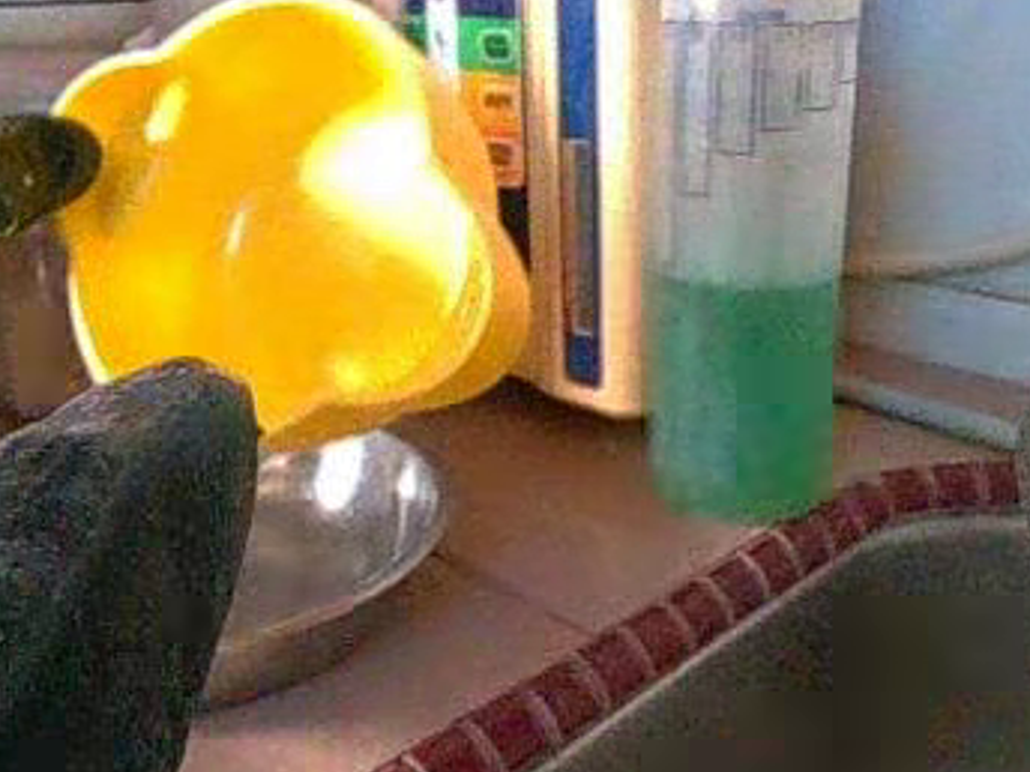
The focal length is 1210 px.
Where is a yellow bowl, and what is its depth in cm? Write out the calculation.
Position in the image: (288, 228)
Opposite edges: (73, 286), (487, 155)
Apparent size = sqrt((487 - 73)^2 + (286 - 155)^2) = 434 px
Real size ≈ 11.4 cm
Depth = focal length * real size / apparent size = 1210 * 11.4 / 434 = 31.8 cm
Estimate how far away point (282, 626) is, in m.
0.304
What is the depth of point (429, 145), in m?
0.263
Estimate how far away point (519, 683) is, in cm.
32.0
